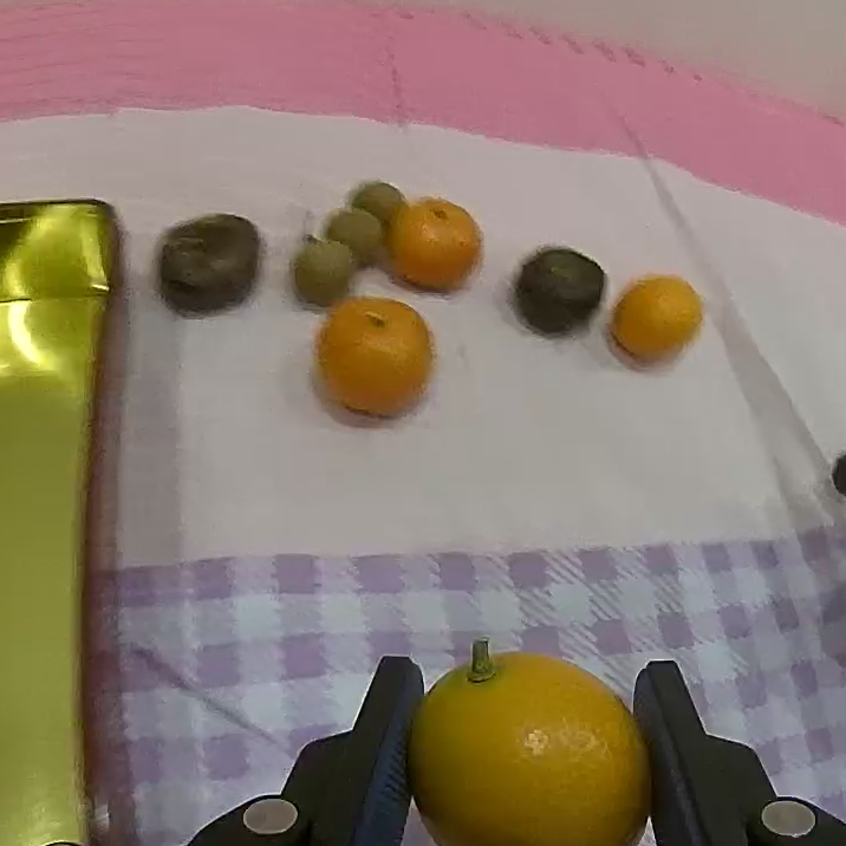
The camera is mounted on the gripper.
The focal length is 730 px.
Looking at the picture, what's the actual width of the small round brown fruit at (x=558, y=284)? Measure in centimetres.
3.6 cm.

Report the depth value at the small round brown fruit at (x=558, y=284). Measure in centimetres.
28.7 cm.

